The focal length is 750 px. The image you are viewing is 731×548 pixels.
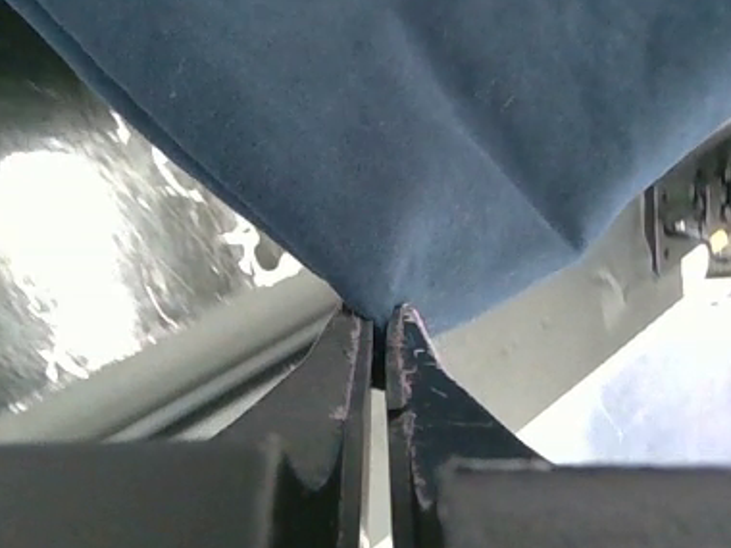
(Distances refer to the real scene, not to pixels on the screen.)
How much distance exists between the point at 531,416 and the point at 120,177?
28.5 centimetres

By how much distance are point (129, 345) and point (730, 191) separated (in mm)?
401

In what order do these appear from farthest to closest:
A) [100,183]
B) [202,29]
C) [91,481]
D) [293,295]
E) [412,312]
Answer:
[293,295], [100,183], [202,29], [412,312], [91,481]

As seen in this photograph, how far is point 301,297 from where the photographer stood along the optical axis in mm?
324

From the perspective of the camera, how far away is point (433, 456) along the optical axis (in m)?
0.072

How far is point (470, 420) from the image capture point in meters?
0.085

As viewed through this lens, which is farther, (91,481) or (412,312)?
(412,312)

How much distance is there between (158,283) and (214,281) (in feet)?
0.075

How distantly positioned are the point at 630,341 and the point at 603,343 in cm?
3.2

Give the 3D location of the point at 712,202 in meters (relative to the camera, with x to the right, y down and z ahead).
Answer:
(0.234, -0.048, 0.494)

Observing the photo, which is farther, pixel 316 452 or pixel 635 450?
pixel 635 450

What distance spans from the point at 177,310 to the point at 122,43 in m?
0.131

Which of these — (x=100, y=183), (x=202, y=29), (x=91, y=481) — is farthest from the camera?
(x=100, y=183)

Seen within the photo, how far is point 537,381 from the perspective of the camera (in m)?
0.442

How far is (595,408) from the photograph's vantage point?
1.614 ft

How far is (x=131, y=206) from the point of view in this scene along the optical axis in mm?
268

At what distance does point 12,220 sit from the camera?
9.64 inches

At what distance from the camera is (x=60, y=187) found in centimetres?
25.1

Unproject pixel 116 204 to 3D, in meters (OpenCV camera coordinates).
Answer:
(-0.087, -0.024, 0.264)

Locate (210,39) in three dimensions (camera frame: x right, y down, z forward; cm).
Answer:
(-3.9, -5.9, 18.6)

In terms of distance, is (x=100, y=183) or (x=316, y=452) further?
(x=100, y=183)

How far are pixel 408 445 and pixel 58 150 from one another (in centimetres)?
20.9

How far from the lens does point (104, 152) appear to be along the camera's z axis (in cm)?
25.6
